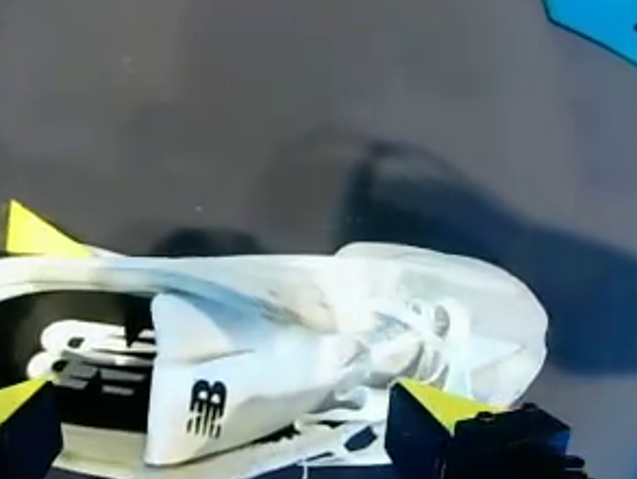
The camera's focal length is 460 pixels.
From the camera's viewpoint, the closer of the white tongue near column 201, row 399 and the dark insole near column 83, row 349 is the white tongue.
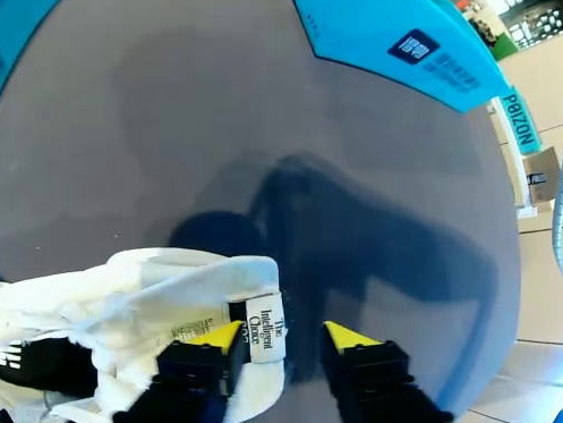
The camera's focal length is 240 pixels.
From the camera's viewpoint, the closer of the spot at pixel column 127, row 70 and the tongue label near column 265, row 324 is the tongue label near column 265, row 324.
